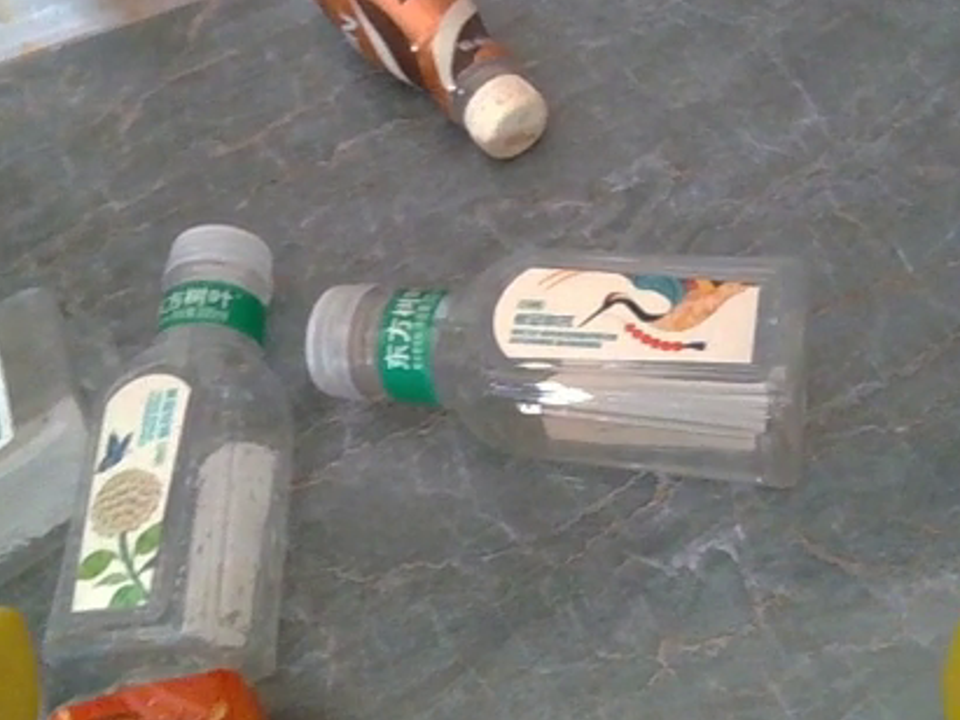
[INFO] the colourful label at (141, 428) / the green label at (407, 335) distance: 91 mm
[INFO] approx. length of the colourful label at (141, 428): 76 mm
[INFO] distance from camera to the green label at (407, 335): 297 mm
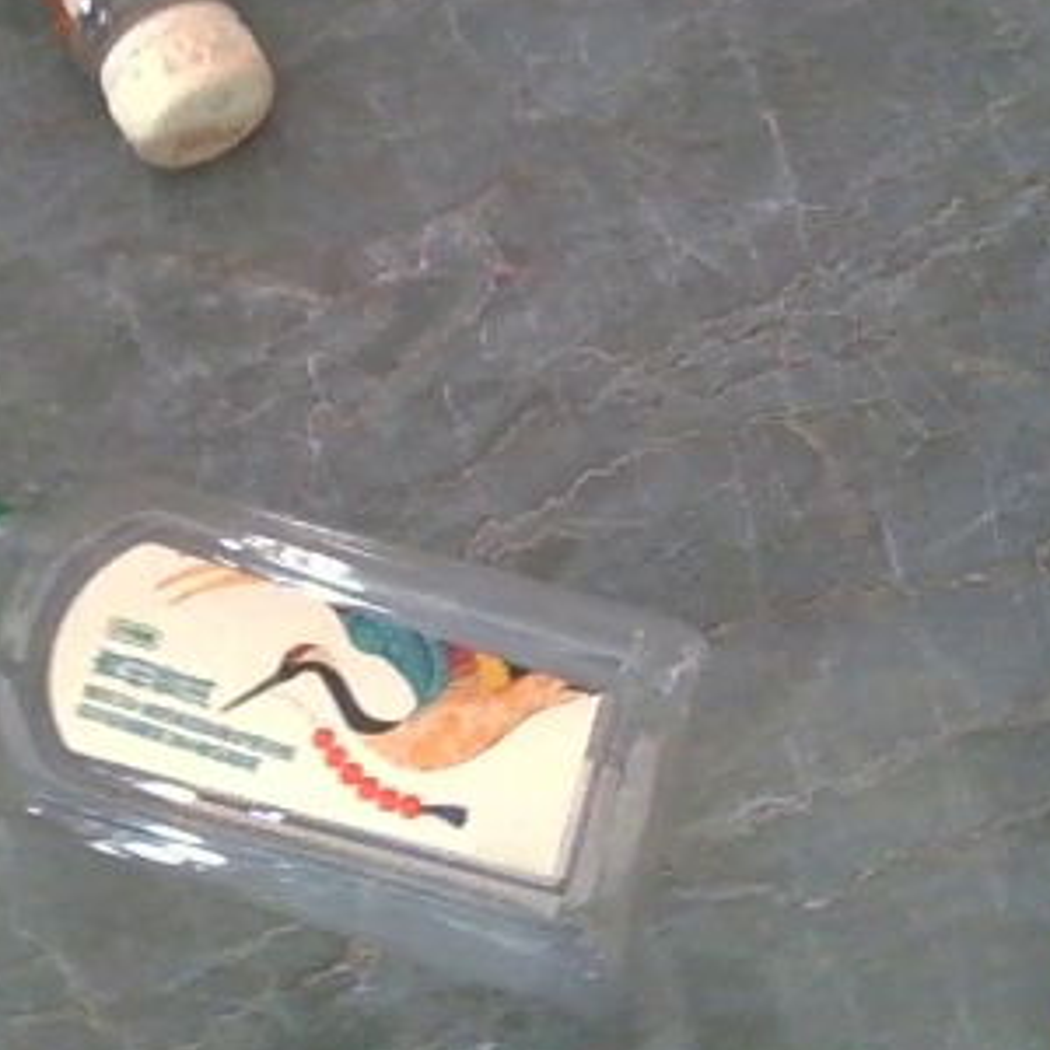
[INFO] the bottle at (407, 747) / the colourful label at (211, 677) distance: 30 mm
[INFO] distance from camera to the bottle at (407, 747): 185 mm
